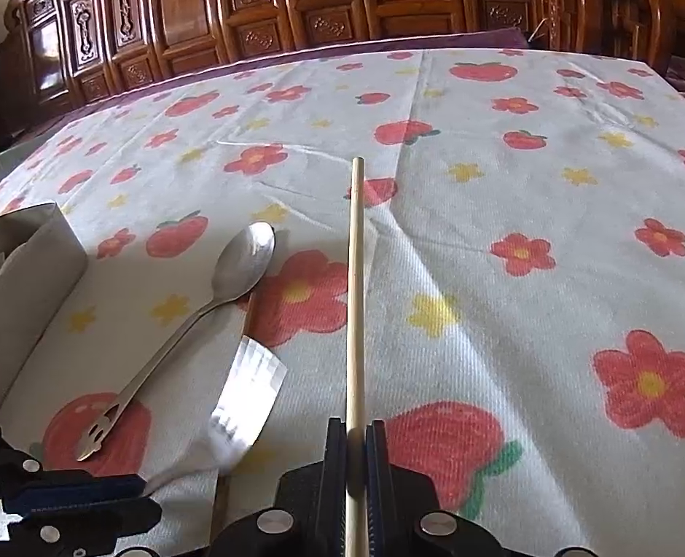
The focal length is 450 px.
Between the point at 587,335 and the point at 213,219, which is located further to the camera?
the point at 213,219

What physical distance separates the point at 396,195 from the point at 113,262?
0.209 meters

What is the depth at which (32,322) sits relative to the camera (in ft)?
0.821

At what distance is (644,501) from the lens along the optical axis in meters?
0.122

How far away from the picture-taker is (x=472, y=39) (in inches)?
38.27

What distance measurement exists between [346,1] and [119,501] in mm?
1284

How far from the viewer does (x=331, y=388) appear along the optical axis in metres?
0.189

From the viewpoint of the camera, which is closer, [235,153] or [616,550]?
[616,550]

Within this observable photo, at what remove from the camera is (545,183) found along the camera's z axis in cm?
27.6

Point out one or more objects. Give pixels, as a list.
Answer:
- pale chopstick [355,299]

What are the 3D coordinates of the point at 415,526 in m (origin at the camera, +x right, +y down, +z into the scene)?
(0.014, 0.046, 0.075)

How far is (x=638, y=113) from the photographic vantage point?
13.76 inches

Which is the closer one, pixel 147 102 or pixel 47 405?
pixel 47 405

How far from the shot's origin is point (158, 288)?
0.875ft

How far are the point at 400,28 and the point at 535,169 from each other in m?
1.010

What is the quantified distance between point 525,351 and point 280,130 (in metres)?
0.321

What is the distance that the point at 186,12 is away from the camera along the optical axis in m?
1.200

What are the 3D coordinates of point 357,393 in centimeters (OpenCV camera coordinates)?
(0.4, 3.4, 13.1)
